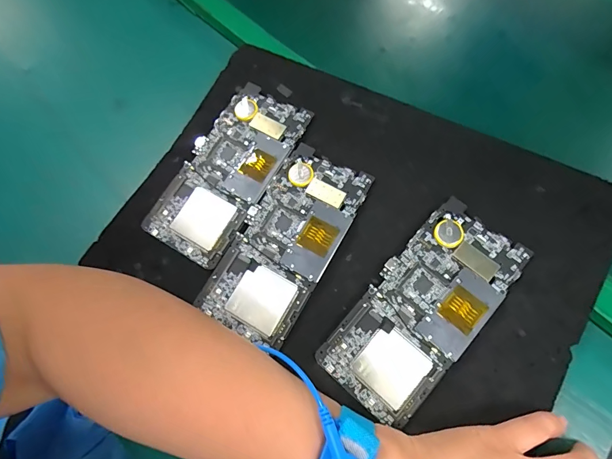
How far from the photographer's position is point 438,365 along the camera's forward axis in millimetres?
237

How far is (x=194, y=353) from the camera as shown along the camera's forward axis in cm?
19.1

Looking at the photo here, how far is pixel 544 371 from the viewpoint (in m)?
0.233

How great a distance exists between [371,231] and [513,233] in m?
0.102

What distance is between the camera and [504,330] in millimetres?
246

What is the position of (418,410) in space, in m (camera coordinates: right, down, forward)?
(0.074, 0.119, 0.231)

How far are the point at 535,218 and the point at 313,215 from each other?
0.537 feet

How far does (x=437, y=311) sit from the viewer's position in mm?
244

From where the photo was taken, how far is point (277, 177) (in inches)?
11.34

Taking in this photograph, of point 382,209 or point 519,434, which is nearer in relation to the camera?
point 519,434

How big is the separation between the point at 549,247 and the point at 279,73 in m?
0.258

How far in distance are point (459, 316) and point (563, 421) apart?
0.287 ft

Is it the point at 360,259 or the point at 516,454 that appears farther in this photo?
the point at 360,259

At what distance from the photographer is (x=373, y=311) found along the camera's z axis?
250 millimetres

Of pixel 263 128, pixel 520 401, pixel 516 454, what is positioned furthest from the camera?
pixel 263 128

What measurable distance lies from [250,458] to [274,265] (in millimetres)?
126

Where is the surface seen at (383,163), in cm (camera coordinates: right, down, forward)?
(6.1, -5.3, 28.3)

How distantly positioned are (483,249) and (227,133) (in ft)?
0.739

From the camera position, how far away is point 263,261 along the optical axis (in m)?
0.271

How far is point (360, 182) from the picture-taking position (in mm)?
282

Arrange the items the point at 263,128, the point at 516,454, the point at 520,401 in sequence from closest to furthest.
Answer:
1. the point at 516,454
2. the point at 520,401
3. the point at 263,128

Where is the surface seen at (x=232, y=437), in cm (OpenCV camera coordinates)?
(-3.7, 10.4, 17.7)
